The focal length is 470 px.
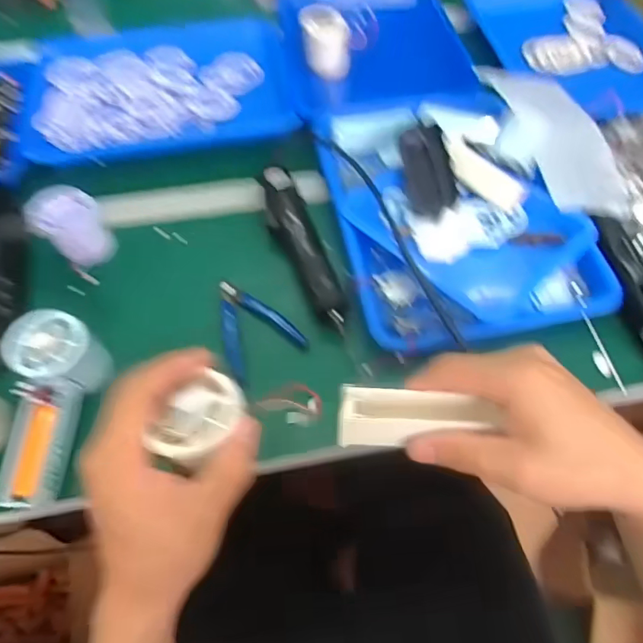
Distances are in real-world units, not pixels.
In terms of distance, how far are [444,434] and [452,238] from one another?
10.73 inches

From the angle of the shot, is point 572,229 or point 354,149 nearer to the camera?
point 572,229

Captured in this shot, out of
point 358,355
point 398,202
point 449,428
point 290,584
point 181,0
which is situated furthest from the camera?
point 181,0

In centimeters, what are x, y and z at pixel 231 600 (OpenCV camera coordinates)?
(-12.5, 39.5, 65.7)

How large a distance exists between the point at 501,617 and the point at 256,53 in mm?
833

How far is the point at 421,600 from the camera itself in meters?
0.60

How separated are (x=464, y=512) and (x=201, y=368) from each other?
0.47m

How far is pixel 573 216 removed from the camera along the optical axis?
457 mm

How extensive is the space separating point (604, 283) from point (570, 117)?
199mm

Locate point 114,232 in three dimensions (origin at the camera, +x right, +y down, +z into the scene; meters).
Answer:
(-0.215, -0.092, 0.519)

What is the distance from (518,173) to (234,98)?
1.289 feet

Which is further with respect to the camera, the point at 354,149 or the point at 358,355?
the point at 354,149

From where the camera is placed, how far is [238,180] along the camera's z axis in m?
0.57

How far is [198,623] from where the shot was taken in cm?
63.9

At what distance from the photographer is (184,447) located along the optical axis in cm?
27.4

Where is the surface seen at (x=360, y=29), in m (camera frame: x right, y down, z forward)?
(0.055, -0.388, 0.639)

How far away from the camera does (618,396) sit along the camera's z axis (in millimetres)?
414

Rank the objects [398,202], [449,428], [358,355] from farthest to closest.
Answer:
[398,202], [358,355], [449,428]

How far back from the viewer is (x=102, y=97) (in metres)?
0.66

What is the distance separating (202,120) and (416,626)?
722 mm

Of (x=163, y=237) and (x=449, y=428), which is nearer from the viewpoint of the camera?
(x=449, y=428)

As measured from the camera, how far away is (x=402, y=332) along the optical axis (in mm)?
436

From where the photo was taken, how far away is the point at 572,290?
0.46 m
